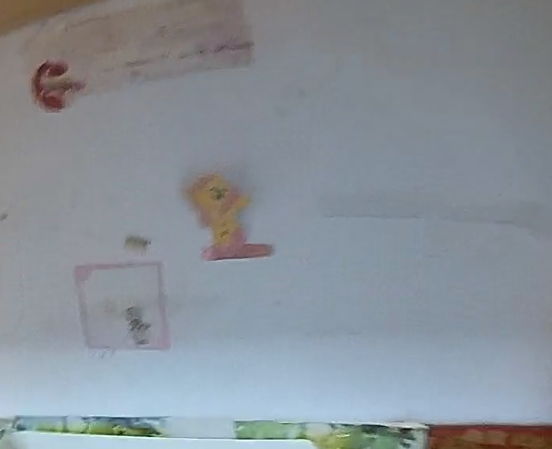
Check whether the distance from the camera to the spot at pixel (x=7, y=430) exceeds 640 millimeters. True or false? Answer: False
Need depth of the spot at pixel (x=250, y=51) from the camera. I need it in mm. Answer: About 330 millimeters
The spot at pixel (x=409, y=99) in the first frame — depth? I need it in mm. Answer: About 326 millimeters
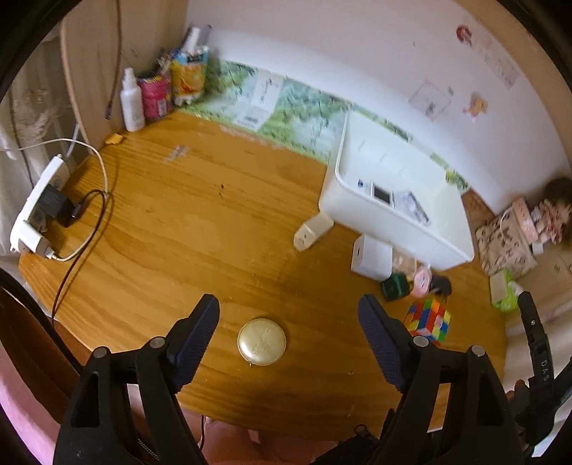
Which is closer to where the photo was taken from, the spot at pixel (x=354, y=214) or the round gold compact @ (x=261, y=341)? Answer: The round gold compact @ (x=261, y=341)
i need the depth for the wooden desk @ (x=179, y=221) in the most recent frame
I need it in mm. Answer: About 278 millimeters
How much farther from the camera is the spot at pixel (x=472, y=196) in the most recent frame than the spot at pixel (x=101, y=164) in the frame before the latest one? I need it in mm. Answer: 91 millimeters
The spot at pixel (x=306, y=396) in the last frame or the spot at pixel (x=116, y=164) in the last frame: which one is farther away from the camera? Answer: The spot at pixel (x=116, y=164) in the last frame
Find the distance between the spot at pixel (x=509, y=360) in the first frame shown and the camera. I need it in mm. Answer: About 347 millimeters
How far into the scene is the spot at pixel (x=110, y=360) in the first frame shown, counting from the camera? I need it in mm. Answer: About 376 millimeters
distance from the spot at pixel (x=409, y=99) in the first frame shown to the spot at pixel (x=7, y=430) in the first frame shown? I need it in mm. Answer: About 456 millimeters
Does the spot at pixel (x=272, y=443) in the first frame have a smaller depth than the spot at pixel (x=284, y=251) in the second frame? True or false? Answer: False
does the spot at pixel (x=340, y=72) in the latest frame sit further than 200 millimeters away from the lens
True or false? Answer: True
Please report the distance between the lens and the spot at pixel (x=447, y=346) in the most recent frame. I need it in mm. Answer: About 305 millimeters
